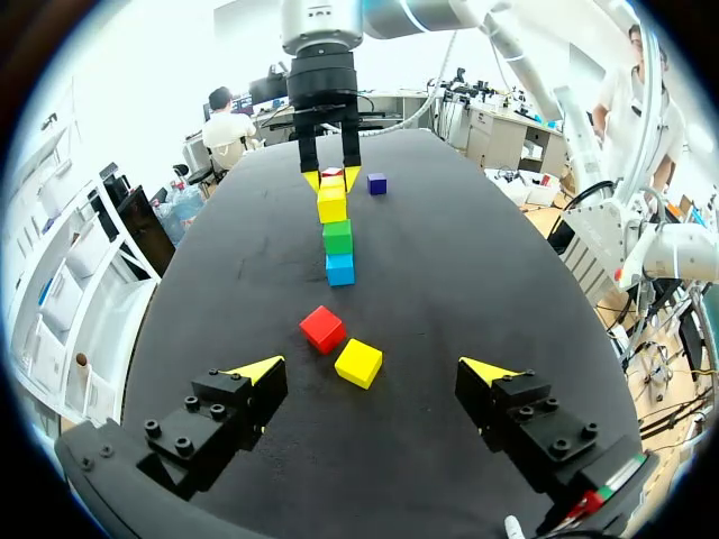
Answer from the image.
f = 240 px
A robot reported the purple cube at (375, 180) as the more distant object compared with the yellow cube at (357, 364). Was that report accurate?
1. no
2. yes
2
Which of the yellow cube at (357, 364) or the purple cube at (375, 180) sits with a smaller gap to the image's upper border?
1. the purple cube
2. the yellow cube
1
